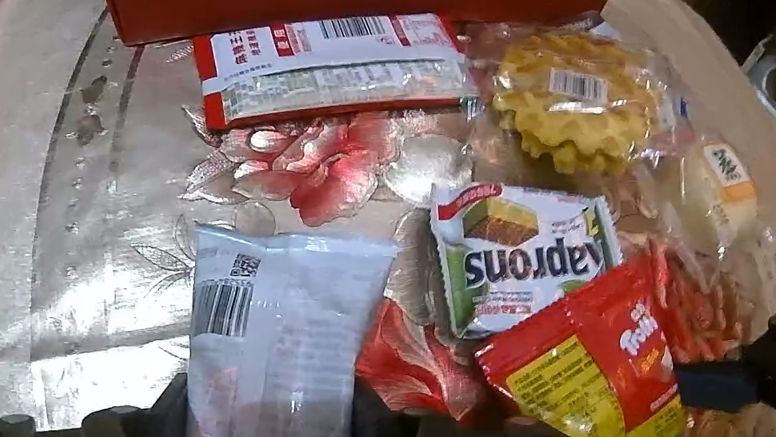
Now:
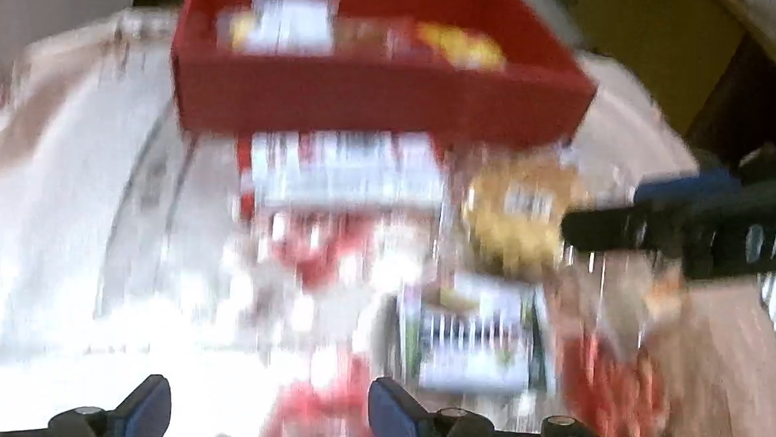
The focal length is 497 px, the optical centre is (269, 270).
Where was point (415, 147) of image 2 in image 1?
[421, 27]
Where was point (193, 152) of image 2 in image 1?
[137, 63]
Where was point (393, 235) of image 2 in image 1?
[411, 139]
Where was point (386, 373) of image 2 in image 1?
[425, 323]
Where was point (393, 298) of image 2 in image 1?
[424, 223]
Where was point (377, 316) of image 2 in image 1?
[405, 249]
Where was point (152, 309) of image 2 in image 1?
[106, 275]
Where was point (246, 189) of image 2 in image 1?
[211, 95]
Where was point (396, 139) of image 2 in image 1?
[395, 20]
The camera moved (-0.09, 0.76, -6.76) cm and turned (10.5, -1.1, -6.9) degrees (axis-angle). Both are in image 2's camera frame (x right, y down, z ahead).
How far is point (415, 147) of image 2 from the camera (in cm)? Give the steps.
Match in image 1: (421, 27)
Lens distortion: too large to triangulate
Depth ≈ 30.5 cm
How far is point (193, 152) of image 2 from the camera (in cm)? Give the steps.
Match in image 1: (137, 63)
Lens distortion: too large to triangulate
Depth ≈ 30.9 cm
